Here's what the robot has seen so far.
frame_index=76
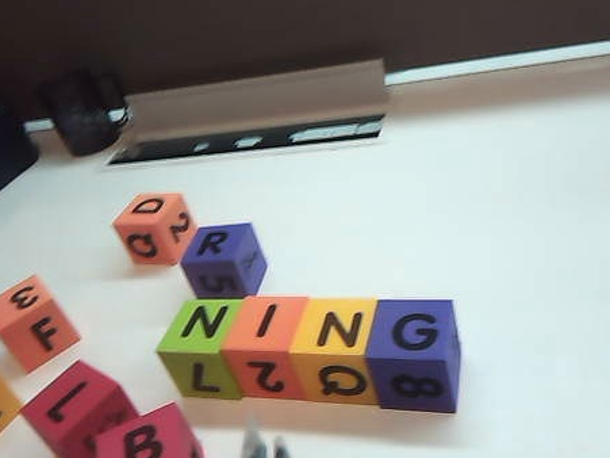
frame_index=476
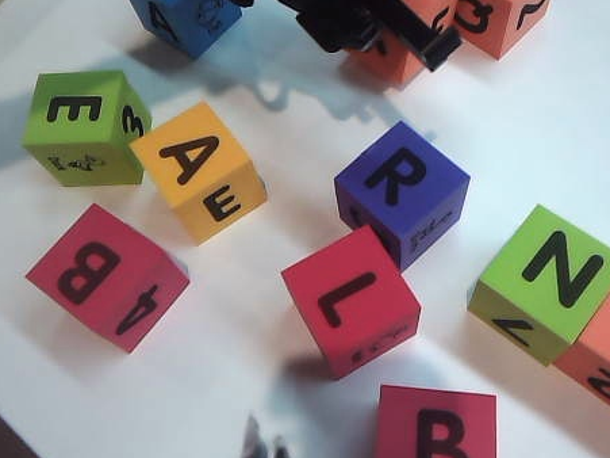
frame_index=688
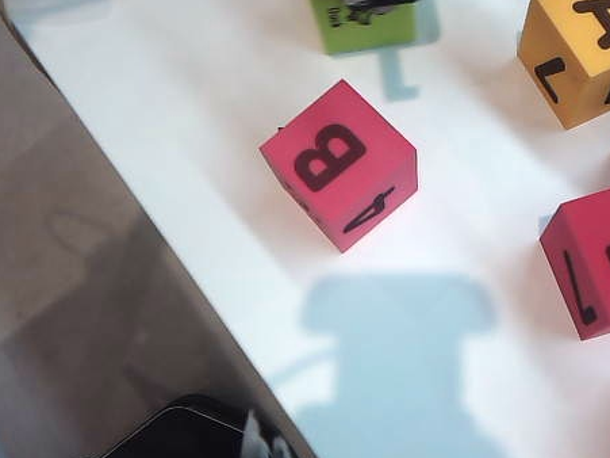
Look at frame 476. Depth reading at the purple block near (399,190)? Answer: It's roughly 31.3 centimetres from the lens.
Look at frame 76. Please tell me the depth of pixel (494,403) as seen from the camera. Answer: That's 38.4 centimetres.
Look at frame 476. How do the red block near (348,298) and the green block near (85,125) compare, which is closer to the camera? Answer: The red block is closer.
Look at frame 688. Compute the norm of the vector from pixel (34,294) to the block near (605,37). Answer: Roughly 113.8 centimetres.
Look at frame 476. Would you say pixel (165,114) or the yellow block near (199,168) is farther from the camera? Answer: Pixel (165,114).
